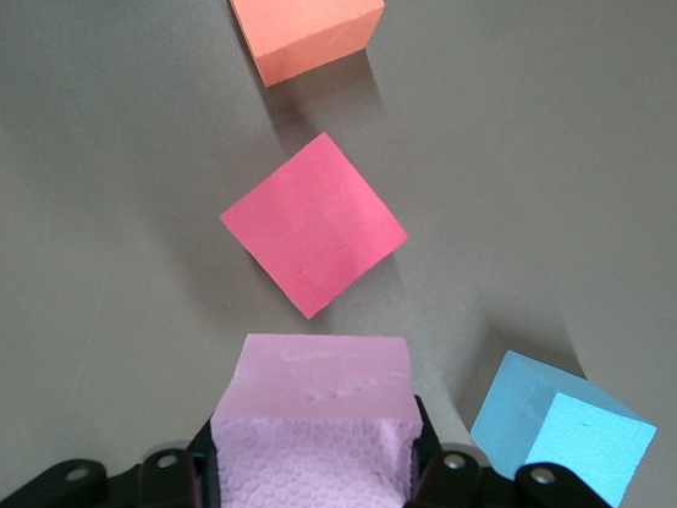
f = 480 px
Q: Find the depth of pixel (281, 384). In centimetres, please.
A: I'd say 14.2 cm.
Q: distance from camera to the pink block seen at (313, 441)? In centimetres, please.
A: 12.7 cm from the camera.
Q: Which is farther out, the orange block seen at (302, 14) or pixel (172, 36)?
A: Pixel (172, 36) is the more distant one.
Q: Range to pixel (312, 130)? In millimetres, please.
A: I'd say 262 mm.
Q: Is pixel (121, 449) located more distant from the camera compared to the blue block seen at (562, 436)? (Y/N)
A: Y.
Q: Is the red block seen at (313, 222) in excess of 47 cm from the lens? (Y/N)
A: N.
